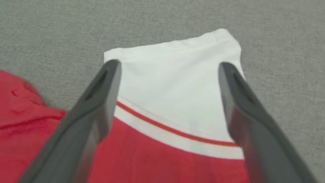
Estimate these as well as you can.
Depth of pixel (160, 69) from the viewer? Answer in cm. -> 23.2
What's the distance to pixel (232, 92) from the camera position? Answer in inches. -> 3.5
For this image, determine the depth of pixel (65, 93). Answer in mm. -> 236
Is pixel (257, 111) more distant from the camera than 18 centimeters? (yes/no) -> no
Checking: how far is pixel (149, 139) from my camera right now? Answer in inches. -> 8.3
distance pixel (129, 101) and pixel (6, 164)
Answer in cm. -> 11.2
